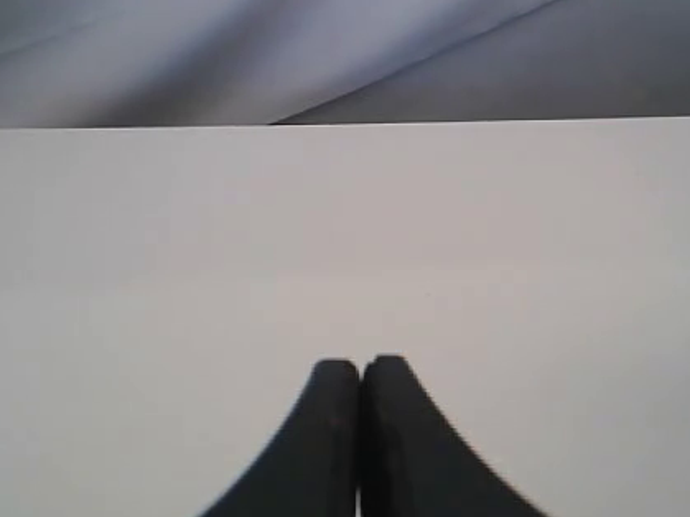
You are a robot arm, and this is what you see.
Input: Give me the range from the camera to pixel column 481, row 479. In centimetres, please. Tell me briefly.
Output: Around 8.3 cm.
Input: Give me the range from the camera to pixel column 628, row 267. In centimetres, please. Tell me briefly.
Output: Around 50.6 cm.
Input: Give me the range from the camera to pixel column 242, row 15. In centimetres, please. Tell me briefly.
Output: Around 92.6 cm.
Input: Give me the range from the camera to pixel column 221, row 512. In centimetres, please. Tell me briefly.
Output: Around 7.5 cm.
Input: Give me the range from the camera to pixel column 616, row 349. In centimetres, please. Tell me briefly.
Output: Around 43.8 cm.
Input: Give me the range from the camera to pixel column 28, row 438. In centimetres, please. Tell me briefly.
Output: Around 38.7 cm.
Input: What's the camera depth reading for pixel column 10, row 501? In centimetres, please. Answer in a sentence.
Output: I'd estimate 35.6 cm.
